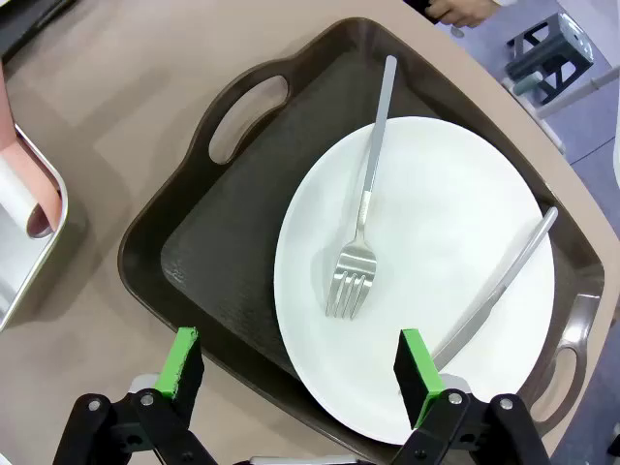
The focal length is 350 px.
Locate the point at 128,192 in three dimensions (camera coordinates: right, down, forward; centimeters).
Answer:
(-13.3, -3.3, 23.0)

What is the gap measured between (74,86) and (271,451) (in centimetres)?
33.2

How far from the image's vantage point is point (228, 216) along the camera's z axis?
0.243m

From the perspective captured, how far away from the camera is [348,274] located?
0.237 metres

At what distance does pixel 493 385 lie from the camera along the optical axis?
250 millimetres

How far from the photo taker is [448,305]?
10.22 inches

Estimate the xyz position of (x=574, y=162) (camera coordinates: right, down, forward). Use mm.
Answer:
(1391, -401, 1462)

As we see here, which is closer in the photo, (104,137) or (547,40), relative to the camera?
(104,137)

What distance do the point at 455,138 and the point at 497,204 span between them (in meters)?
0.068

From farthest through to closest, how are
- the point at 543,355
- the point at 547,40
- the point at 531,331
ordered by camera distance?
the point at 547,40 > the point at 543,355 > the point at 531,331

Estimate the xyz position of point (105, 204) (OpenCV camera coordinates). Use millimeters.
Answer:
(-150, -24, 226)

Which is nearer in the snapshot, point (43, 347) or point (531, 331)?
point (43, 347)

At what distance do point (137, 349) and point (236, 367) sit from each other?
0.075 m

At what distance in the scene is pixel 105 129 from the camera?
23.1 cm

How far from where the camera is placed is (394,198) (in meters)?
0.260

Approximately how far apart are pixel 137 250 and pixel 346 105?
0.637 ft

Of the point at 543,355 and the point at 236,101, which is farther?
the point at 543,355

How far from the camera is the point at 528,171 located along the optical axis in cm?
28.9

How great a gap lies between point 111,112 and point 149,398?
234 millimetres

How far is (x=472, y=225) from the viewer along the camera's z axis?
271 millimetres

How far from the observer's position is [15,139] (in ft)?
0.540

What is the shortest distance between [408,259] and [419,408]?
0.167 meters

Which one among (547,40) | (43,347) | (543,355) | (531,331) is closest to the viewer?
(43,347)
